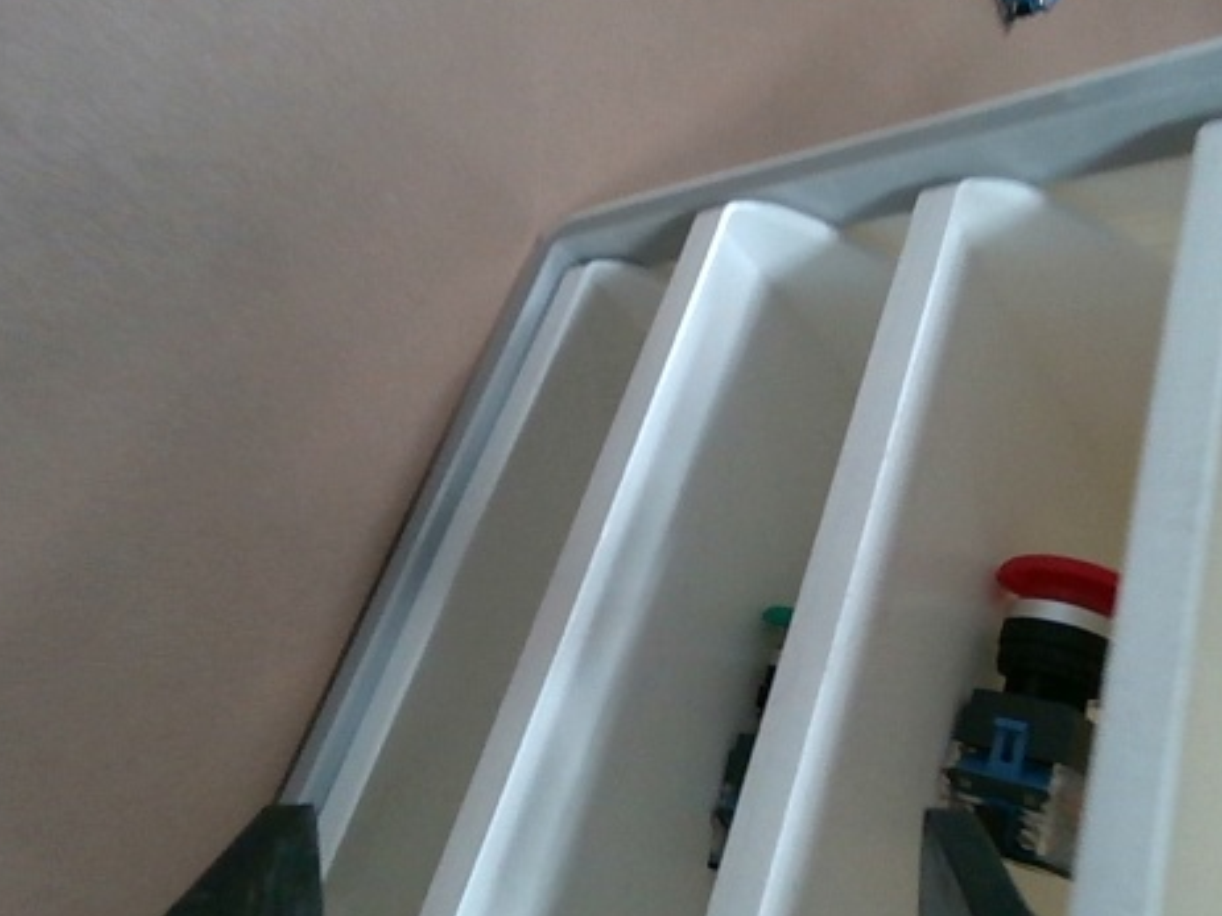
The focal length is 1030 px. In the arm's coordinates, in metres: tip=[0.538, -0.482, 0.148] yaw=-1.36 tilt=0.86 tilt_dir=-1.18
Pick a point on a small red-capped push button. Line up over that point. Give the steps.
Small red-capped push button: pixel (1038, 687)
Where the gripper would land: (209, 746)
Offset right in the image ≈ 0.150 m
Offset up in the image ≈ 0.010 m
Image right, in the arm's axes = (cos(yaw), sin(yaw)) = (cos(-1.36), sin(-1.36)) = (0.209, -0.978)
Image up, in the arm's axes = (-sin(yaw), cos(yaw)) = (0.978, 0.209)
Move = offset right * image right + offset up * image up = 0.150 * (0.209, -0.978) + 0.010 * (0.978, 0.209) = (0.041, -0.145) m
New position = tip + move = (0.538, -0.482) + (0.041, -0.145) = (0.579, -0.627) m
Length of the move = sqrt(0.041^2 + (-0.145)^2) = 0.151 m
Lined up already (within 0.02 m)? 0.151 >= 0.02, so no
